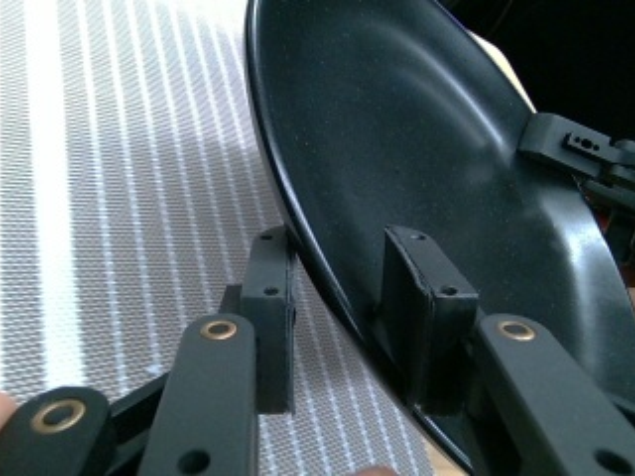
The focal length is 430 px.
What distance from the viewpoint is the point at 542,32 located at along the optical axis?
1.362 m

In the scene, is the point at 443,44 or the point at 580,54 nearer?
the point at 443,44

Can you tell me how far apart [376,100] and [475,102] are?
0.221 feet

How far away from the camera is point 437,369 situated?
0.262 feet

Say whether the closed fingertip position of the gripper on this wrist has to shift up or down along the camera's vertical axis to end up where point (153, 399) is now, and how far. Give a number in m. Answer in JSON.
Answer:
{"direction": "down", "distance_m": 0.018}

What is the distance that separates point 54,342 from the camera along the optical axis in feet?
0.453

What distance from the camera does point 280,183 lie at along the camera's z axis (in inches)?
3.56

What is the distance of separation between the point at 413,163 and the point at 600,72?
4.601ft

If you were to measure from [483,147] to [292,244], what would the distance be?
6.29 inches

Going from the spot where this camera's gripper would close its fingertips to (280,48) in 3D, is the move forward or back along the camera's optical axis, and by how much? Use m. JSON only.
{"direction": "forward", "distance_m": 0.027}

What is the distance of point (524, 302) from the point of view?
0.188m

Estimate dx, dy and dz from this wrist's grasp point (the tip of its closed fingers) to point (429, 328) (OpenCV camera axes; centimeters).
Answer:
(1.5, 0.9, -3.6)

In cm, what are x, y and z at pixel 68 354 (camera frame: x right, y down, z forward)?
(-8.3, 3.9, 13.9)

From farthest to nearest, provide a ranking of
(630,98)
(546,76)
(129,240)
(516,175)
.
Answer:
(546,76) → (630,98) → (516,175) → (129,240)

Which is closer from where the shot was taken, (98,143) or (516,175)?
(98,143)

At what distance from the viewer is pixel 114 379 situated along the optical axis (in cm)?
14.4

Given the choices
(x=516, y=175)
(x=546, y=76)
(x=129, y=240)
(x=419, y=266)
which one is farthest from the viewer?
(x=546, y=76)

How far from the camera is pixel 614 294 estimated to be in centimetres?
20.1

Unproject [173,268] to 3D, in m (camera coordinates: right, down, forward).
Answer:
(-0.060, 0.013, 0.177)

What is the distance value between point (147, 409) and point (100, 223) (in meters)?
0.120

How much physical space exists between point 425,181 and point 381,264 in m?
0.064

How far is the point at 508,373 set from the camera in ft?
0.204

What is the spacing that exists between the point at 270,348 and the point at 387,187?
0.366 feet

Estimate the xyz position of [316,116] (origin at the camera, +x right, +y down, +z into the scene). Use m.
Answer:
(-0.001, -0.046, 0.161)

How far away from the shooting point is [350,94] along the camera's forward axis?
17.9 centimetres

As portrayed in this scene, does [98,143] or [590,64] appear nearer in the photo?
[98,143]

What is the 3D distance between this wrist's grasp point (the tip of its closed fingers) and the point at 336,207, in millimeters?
34
